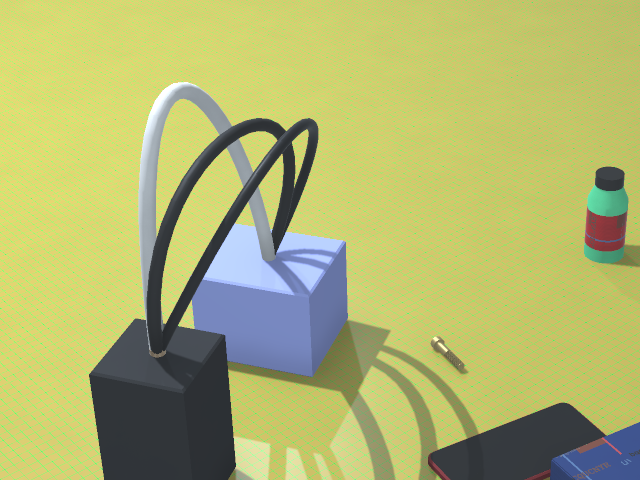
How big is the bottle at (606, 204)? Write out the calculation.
Actual size: about 10.4 cm
Opposite edges: (602, 262), (610, 167)
Size in the image = sqrt((610 - 602)^2 + (262 - 167)^2) = 95 px
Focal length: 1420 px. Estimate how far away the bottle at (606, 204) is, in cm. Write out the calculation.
Depth = focal length * actual size / size in the image = 1420 * 10.4 / 95 = 155.5 cm
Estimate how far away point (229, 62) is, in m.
2.004
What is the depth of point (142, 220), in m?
1.106
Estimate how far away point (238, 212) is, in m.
1.104
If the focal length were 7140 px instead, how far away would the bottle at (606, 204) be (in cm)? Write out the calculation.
Depth = focal length * actual size / size in the image = 7140 * 10.4 / 95 = 781.6 cm
